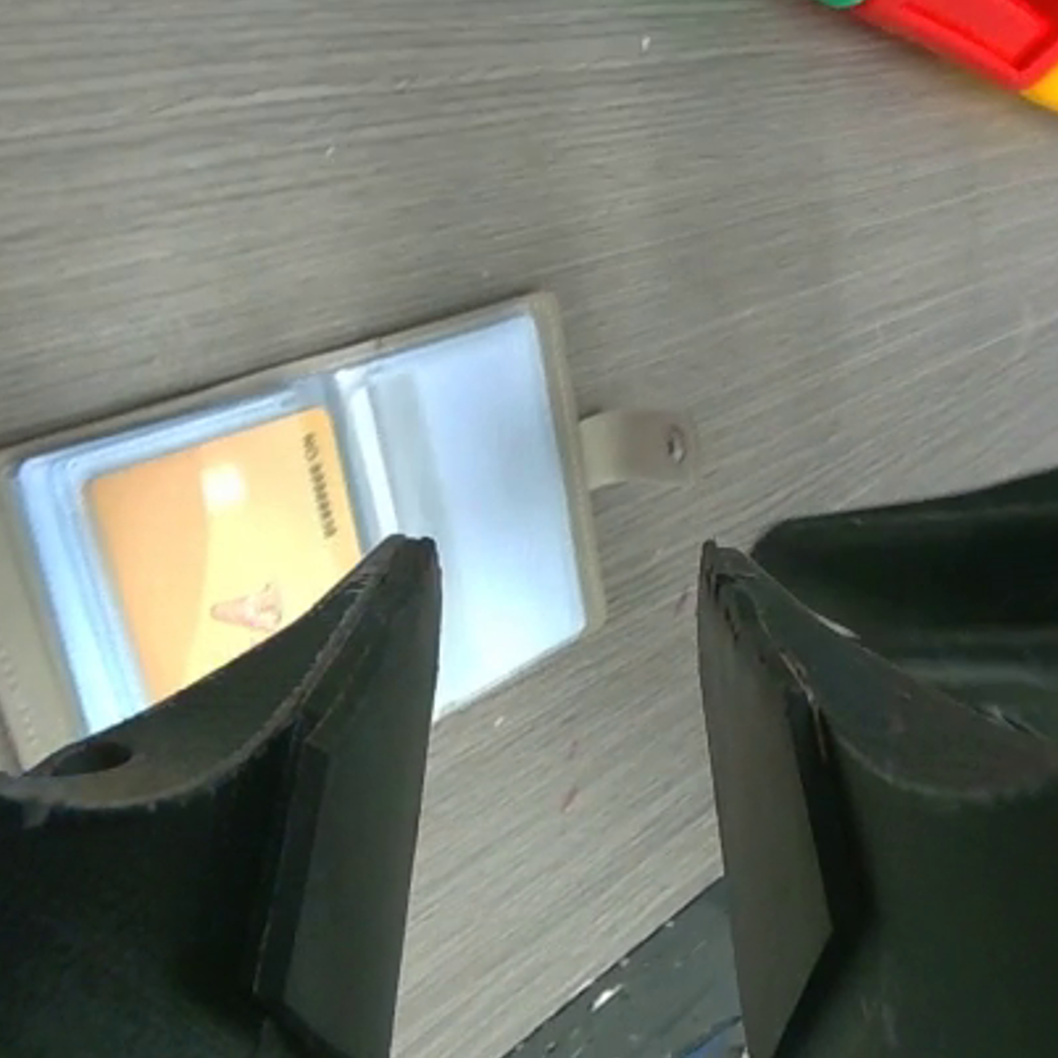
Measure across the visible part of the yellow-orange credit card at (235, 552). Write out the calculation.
True span: about 5.4 cm
Opposite edges: (116, 591), (354, 515)
Apparent span = sqrt((354 - 116)^2 + (591 - 515)^2) = 250 px
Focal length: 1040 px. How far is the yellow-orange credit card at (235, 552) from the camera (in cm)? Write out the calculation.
Distance = focal length * true span / apparent span = 1040 * 5.4 / 250 = 22.5 cm
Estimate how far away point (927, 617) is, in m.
0.214
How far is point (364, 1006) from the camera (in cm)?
9.1
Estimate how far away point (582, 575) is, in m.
0.309
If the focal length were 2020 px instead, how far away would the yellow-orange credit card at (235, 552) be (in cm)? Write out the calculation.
Distance = focal length * true span / apparent span = 2020 * 5.4 / 250 = 43.6 cm
